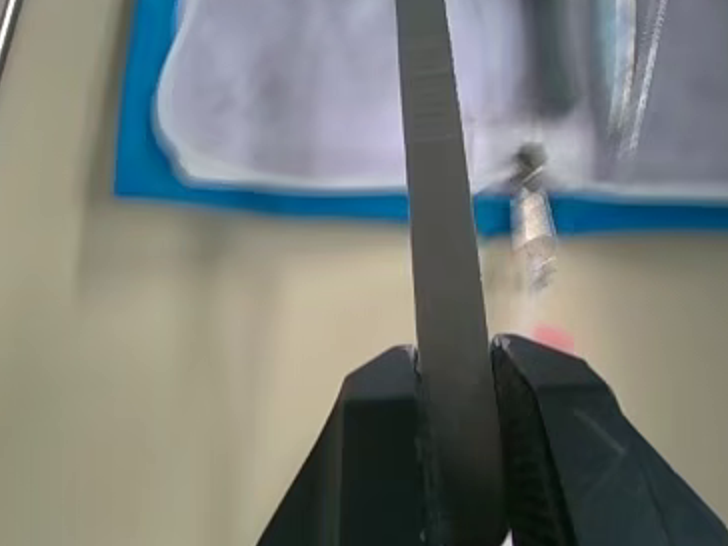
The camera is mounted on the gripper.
From where this photo was taken, how far away is the spot at (x=139, y=149)? Answer: 16.9 cm
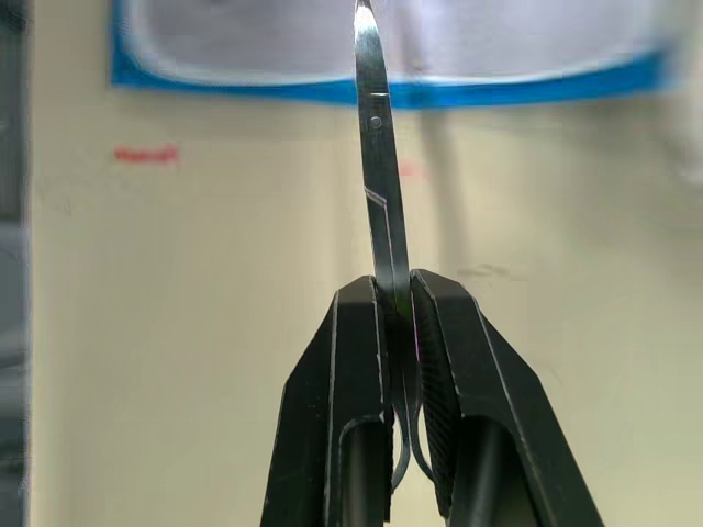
From where this photo was taken, how far away is the thin silver instrument at (x=374, y=165)? Answer: 9.8 cm
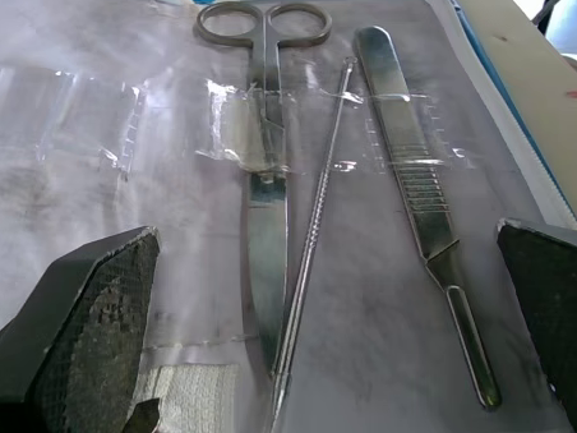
From where this photo was taken, how far away is the spot at (x=285, y=125)? Answer: 12.6 cm
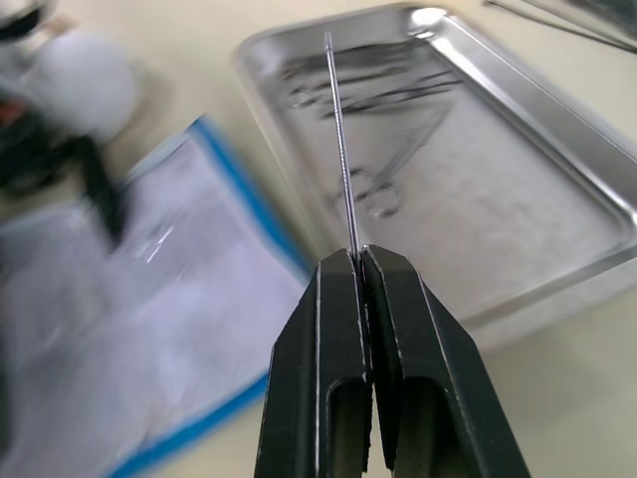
From where this photo was taken, how far away is the spot at (x=489, y=147)? Answer: 28.5 cm
